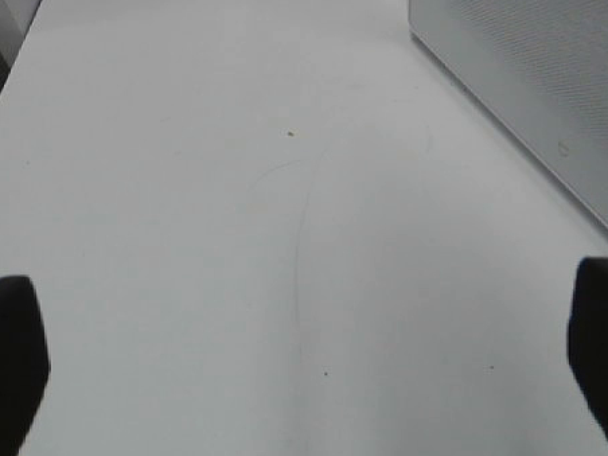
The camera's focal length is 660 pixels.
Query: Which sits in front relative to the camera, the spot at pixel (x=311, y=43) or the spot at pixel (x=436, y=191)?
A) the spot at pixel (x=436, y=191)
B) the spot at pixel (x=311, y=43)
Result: A)
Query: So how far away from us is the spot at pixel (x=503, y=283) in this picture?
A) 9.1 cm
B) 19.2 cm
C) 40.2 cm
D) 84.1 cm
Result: C)
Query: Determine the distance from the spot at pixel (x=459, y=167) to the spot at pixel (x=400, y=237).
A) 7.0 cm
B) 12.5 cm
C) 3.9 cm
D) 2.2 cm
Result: A)
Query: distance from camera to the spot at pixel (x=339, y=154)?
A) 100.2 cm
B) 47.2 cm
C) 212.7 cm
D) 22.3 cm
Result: B)
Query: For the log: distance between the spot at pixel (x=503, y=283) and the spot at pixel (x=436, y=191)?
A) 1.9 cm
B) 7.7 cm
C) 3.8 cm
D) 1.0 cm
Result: B)
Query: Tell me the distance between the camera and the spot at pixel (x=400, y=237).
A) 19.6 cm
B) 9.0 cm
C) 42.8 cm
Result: C)
